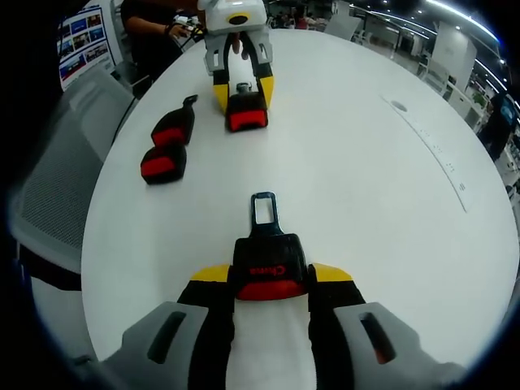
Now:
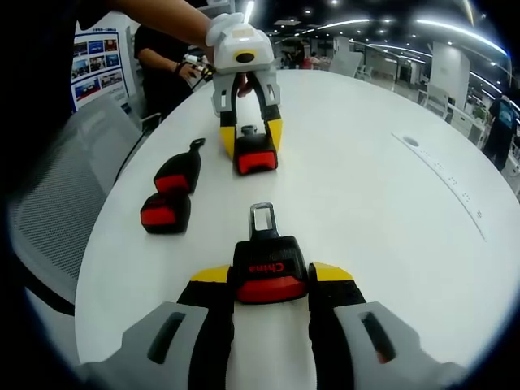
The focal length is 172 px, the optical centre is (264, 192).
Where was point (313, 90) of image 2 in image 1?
[307, 50]
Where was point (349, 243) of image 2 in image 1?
[330, 187]
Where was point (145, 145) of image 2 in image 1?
[138, 106]
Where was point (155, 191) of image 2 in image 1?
[153, 145]
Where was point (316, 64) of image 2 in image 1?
[312, 25]
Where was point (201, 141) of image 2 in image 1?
[194, 98]
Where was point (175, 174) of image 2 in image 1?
[170, 128]
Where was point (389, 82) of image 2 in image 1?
[388, 50]
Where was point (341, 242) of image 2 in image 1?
[323, 185]
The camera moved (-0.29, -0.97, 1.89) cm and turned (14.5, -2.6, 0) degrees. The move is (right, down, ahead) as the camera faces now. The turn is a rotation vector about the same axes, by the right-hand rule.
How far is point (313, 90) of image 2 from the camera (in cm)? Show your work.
In image 1: (307, 50)
Lens distortion: too large to triangulate
Estimated depth ~ 55.9 cm
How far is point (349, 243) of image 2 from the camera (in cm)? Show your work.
In image 1: (330, 187)
Lens distortion: too large to triangulate
Estimated depth ~ 12.9 cm
